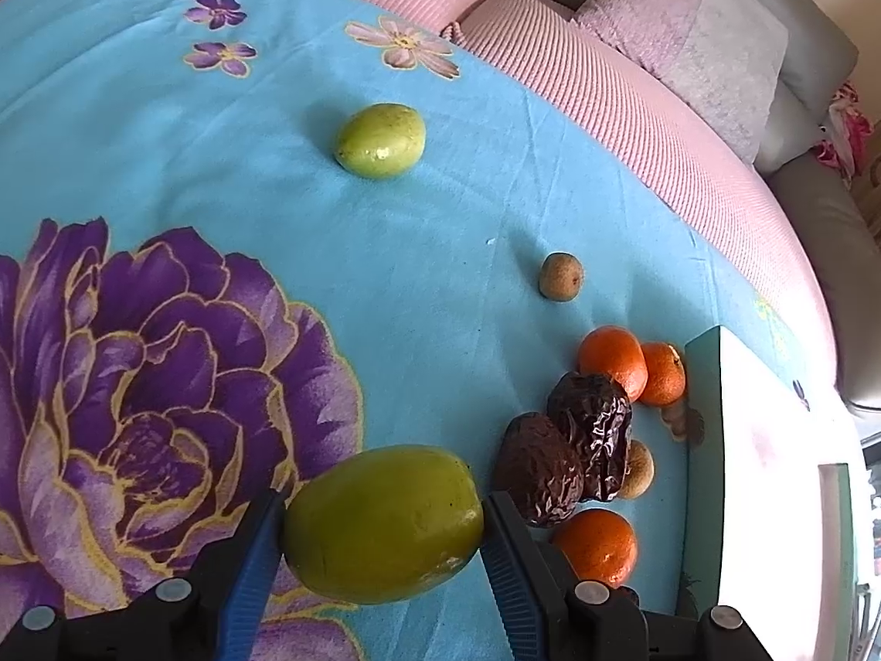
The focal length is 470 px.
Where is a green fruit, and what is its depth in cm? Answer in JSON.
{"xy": [392, 523], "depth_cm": 10.2}
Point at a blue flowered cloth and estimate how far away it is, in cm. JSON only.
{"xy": [79, 292], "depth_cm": 14.2}
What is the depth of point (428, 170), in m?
0.24
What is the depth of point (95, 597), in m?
0.11
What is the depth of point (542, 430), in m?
0.17
